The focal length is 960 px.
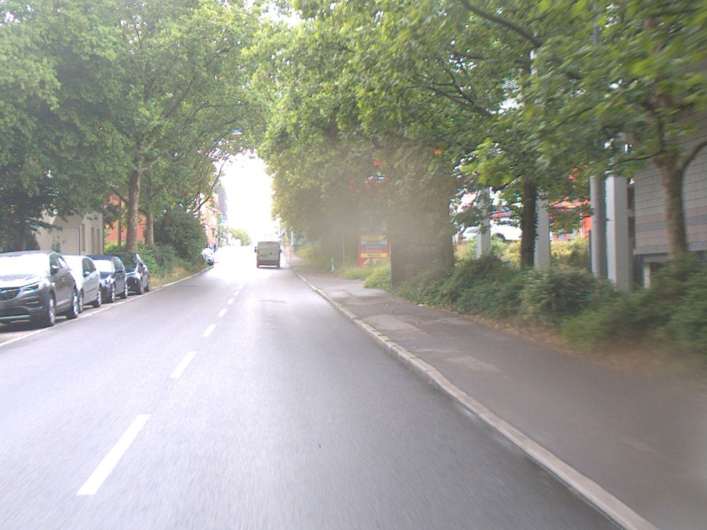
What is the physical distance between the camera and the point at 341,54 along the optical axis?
23388 mm

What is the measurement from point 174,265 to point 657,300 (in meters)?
40.1

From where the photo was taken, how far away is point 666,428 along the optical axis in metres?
8.16

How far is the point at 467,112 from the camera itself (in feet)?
78.2

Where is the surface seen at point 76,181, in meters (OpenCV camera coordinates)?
(-11.06, -3.17, 37.45)

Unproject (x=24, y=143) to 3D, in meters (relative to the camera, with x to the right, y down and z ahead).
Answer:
(-12.68, -4.45, 36.07)

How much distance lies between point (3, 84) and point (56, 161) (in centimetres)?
466

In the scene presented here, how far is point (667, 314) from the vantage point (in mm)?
12286

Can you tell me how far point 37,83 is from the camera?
108 feet

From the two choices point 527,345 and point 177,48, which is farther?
point 177,48

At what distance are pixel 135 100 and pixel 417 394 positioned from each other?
3110cm

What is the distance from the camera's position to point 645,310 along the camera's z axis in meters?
12.4

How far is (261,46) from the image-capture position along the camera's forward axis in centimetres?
2242

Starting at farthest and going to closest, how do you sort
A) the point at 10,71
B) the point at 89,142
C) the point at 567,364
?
the point at 89,142 → the point at 10,71 → the point at 567,364

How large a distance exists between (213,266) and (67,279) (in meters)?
56.5

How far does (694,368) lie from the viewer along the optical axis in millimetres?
10811

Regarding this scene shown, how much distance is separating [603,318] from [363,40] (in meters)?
7.07

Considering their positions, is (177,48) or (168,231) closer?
(177,48)

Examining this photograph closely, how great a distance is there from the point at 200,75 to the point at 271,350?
26.8 m

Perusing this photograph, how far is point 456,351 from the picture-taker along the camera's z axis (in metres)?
14.6

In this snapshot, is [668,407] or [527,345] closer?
[668,407]

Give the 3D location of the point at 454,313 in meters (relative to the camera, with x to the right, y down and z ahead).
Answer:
(2.35, 1.07, 22.52)

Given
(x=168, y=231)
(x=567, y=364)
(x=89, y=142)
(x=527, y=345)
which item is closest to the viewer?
(x=567, y=364)
